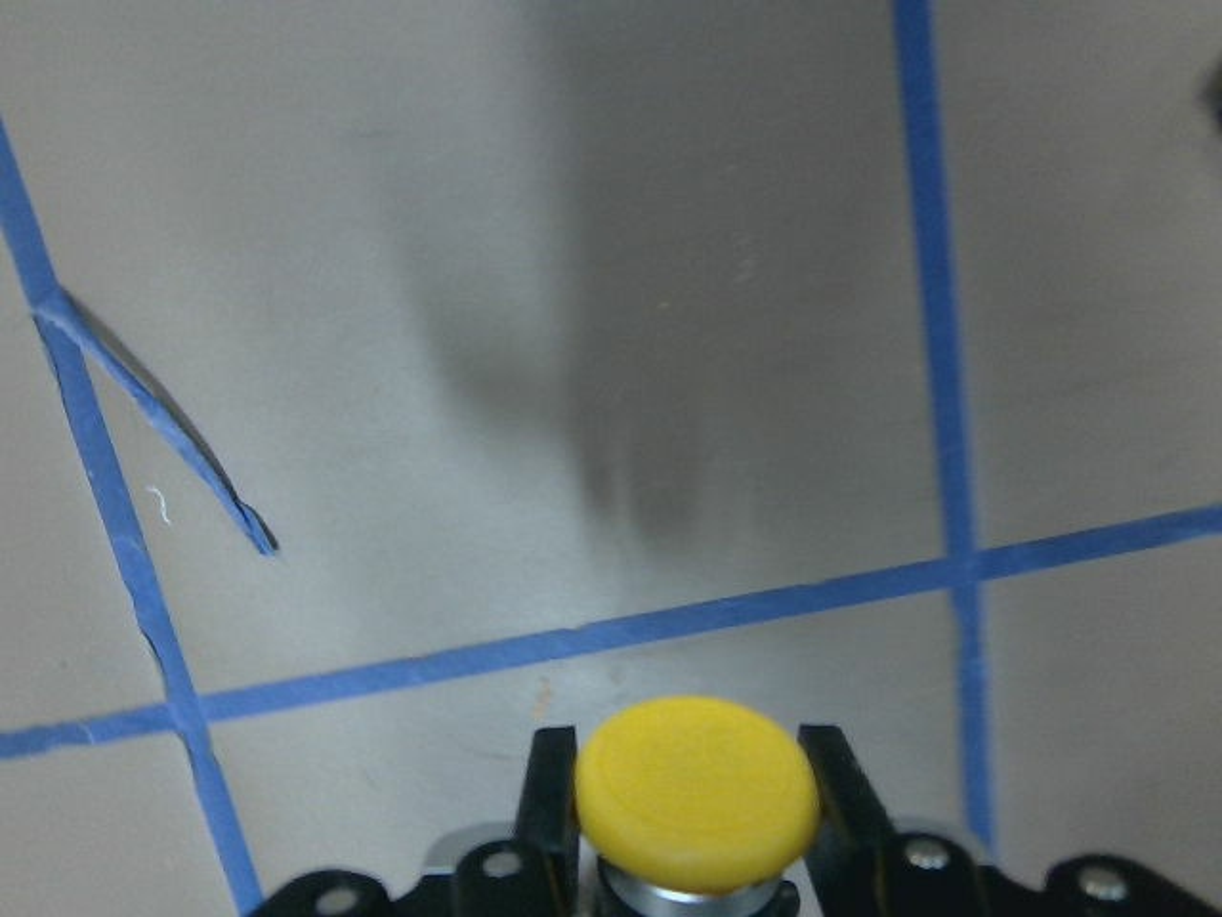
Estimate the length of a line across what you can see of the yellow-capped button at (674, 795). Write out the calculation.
True span ≈ 3.8 cm
Edges: (575, 795), (818, 795)
Apparent span = 818 − 575 = 243 px
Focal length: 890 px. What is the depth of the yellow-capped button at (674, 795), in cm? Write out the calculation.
Depth = focal length × true span / apparent span = 890 × 3.8 / 243 = 13.9 cm
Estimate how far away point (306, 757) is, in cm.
27.9
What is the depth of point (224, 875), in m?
0.290
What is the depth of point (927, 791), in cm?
28.9
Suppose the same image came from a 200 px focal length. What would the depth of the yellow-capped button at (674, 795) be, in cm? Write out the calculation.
Depth = focal length × true span / apparent span = 200 × 3.8 / 243 = 3.1 cm
